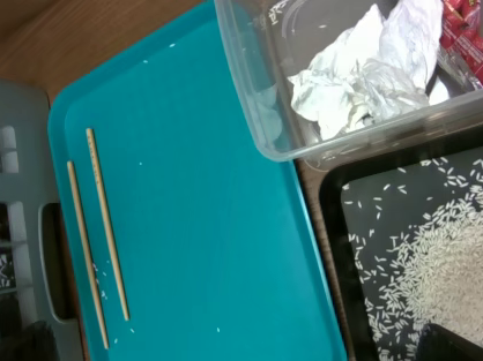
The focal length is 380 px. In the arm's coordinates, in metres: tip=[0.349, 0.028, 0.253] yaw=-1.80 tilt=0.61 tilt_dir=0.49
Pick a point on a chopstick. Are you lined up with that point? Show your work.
Chopstick: pixel (90, 132)
Spot straight below the gripper: (359, 252)
Offset right in the image ≈ -0.322 m
Offset up in the image ≈ 0.132 m
Image right, in the arm's axes = (cos(yaw), sin(yaw)) = (cos(-1.80), sin(-1.80)) = (-0.227, -0.974)
Image up, in the arm's axes = (-sin(yaw), cos(yaw)) = (0.974, -0.227)
Move = offset right * image right + offset up * image up = -0.322 * (-0.227, -0.974) + 0.132 * (0.974, -0.227) = (0.202, 0.284) m
Goal = tip + move = (0.349, 0.028) + (0.202, 0.284) = (0.551, 0.312) m
Distance to move = sqrt(0.202^2 + 0.284^2) = 0.349 m
Lined up (within 0.02 m)? 0.349 >= 0.02, so no
